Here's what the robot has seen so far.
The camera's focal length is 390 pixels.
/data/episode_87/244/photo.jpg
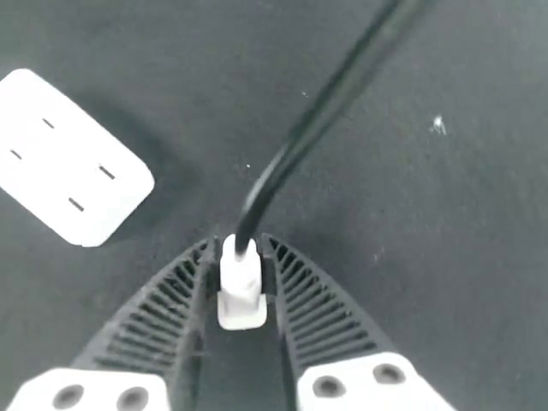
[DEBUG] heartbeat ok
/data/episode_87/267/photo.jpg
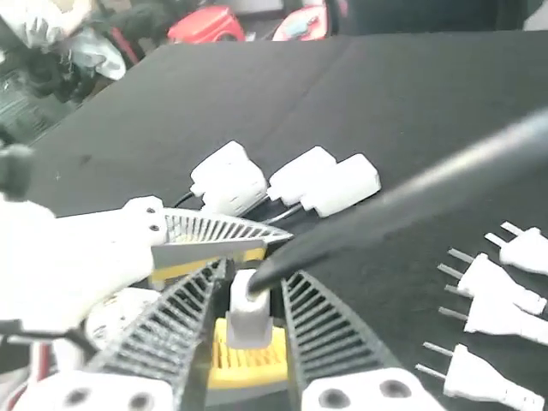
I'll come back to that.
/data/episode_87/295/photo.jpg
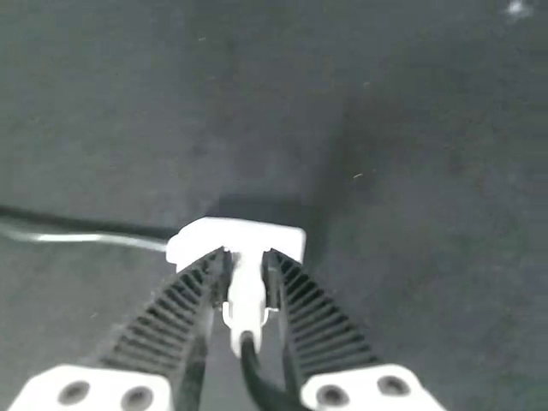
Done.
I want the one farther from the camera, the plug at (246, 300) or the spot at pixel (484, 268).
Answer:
The spot at pixel (484, 268) is deeper.
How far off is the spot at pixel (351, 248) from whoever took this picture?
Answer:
Roughly 0.163 m from the viewpoint.
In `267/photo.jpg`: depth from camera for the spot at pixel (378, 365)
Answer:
Approximately 0.083 m.
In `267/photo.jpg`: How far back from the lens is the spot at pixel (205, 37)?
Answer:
It's about 1.794 m away.
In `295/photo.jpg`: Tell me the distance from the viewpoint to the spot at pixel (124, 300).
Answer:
Estimated at 0.186 m.
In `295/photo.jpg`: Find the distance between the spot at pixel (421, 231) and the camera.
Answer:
The depth is 0.157 m.
